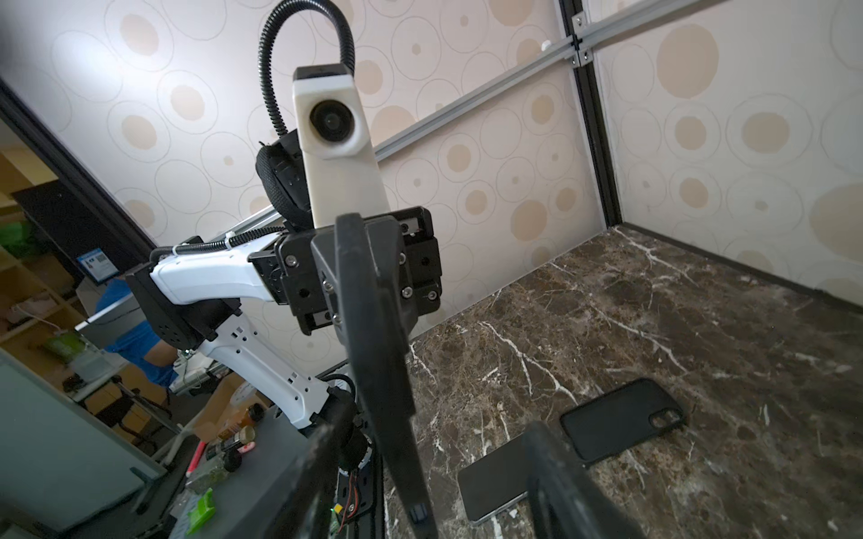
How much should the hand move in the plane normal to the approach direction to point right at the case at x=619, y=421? Go 26.4 centimeters to the right and 28.1 centimeters down.
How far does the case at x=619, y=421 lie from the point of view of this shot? About 42.0 centimeters from the camera.
